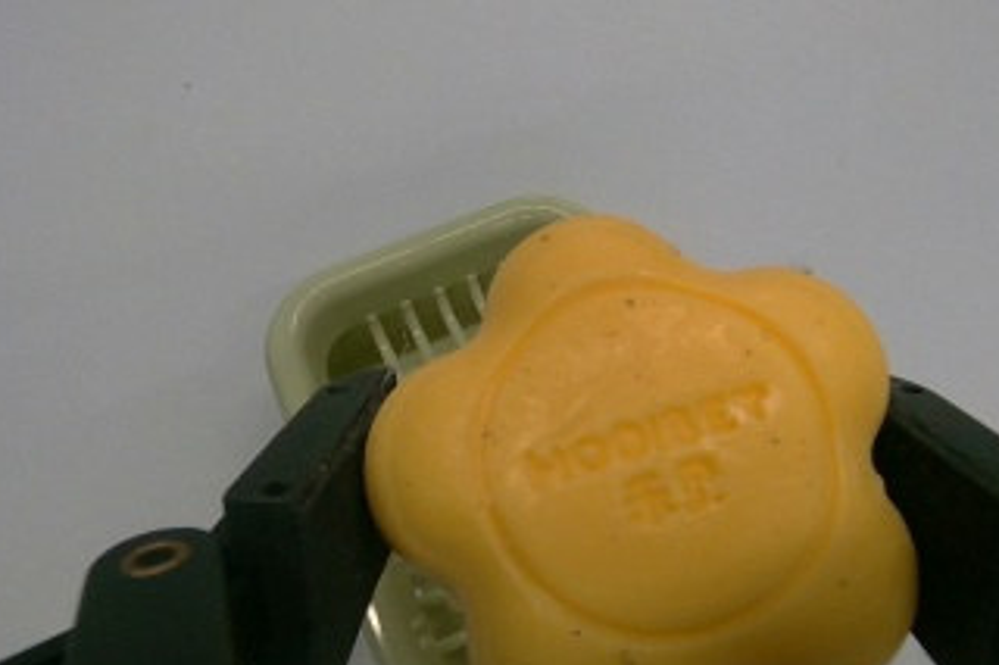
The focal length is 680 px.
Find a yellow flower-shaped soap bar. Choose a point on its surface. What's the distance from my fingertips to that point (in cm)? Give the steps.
Where the fingertips would meet: at (601, 420), depth ≈ 11.4 cm
Yellow flower-shaped soap bar: at (622, 479), depth ≈ 6.7 cm
Forward = object depth − fingertip depth = 6.7 − 11.4 = -4.7 cm
Right of the fingertips ≈ -0.2 cm
Down from the fingertips ≈ 0.3 cm
Total distance = √(forward² + right² + down²) = √((-4.7)² + (-0.2)² + 0.3²) = 4.7 cm
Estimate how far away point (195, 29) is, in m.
0.231
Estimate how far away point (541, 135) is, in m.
0.216
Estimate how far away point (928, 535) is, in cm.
7.5
